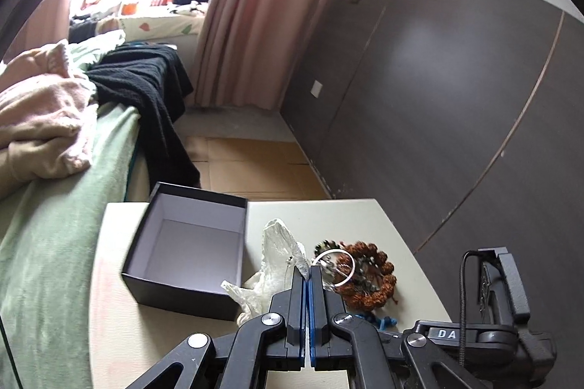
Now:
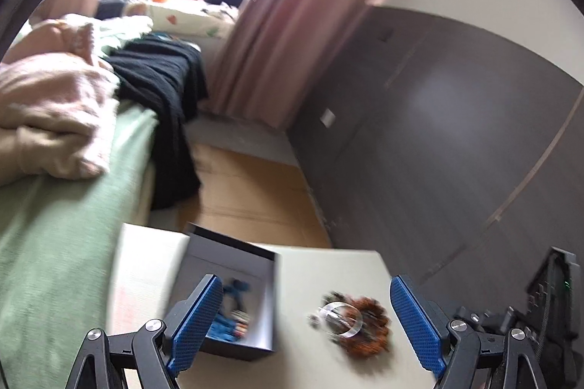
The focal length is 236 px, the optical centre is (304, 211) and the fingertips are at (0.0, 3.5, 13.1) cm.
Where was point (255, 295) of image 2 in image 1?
[232, 250]
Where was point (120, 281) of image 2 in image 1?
[99, 253]
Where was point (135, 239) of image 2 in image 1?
[114, 214]
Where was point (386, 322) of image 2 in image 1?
[391, 269]
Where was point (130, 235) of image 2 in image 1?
[109, 211]
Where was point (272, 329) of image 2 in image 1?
[241, 277]
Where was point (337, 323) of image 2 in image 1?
[329, 272]
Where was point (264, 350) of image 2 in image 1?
[223, 296]
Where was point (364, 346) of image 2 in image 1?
[363, 296]
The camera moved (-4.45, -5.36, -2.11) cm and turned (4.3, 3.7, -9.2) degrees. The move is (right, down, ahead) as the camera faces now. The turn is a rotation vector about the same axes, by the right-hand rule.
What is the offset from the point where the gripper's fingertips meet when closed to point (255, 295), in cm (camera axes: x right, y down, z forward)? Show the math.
Match in image 1: (232, 250)
Lens distortion: small
With the camera's turn undone = (232, 250) rotated by (-4.3, -3.7, 9.2) degrees = (207, 256)
Parallax in x = 207 − 255 = -48 px
Pixels from centre = 207 − 304 = -97 px
Depth = (focal length × move right − pixels from centre × move ahead) ÷ parallax = (236 × (-4.45) − (-97) × (-2.11)) ÷ (-48) = (-1050.2 − 204.67) ÷ (-48) = -1254.87 ÷ (-48) = 26.1 cm
Right of the camera ≈ -5.8 cm
Down from the camera ≈ 10.0 cm
From the fingertips = (right, down, depth) − fingertips = (-5.8, 10.0, 26.1) − (0.0, 3.5, 13.1) = (-5.8, 6.5, 13.0) cm
Between the fingers? no
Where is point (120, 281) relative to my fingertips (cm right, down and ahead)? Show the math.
Match in image 1: (99, 253)
Lens distortion: too large to triangulate
Estimated depth ≈ 18.8 cm
Right of the camera ≈ -19.9 cm
Down from the camera ≈ 7.5 cm
From the fingertips = (right, down, depth) − fingertips = (-19.9, 7.5, 18.8) − (0.0, 3.5, 13.1) = (-19.9, 4.0, 5.7) cm
Between the fingers? no
